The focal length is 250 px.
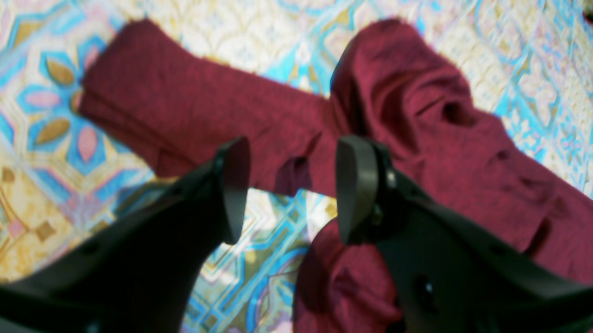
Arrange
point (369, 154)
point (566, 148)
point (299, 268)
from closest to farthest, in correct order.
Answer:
point (369, 154) → point (299, 268) → point (566, 148)

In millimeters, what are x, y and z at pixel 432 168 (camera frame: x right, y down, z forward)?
(109, 0, 209)

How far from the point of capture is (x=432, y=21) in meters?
0.248

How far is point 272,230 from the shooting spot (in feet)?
0.519

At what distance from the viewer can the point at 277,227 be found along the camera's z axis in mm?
159

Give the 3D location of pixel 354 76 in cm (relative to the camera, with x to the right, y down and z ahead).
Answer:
(3.9, -6.8, 18.4)

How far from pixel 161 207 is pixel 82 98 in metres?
0.107

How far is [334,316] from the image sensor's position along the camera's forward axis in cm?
15.6

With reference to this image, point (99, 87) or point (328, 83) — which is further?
point (328, 83)

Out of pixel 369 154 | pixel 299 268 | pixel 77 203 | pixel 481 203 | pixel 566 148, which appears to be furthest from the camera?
pixel 566 148

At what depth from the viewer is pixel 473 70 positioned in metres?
0.259

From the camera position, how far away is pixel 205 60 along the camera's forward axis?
15.5cm

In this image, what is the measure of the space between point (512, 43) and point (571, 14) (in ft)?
0.664

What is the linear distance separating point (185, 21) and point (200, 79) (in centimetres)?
4.1

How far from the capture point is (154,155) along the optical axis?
139 millimetres

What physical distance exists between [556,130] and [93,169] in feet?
1.471

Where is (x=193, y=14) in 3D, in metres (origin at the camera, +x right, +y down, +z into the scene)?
(-0.069, -0.100, 0.161)

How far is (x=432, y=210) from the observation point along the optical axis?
0.231 ft

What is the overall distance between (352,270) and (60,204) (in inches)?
6.60

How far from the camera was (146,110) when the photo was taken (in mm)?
140

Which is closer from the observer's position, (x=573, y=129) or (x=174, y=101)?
(x=174, y=101)

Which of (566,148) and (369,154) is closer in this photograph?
(369,154)

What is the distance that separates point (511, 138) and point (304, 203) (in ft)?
0.781
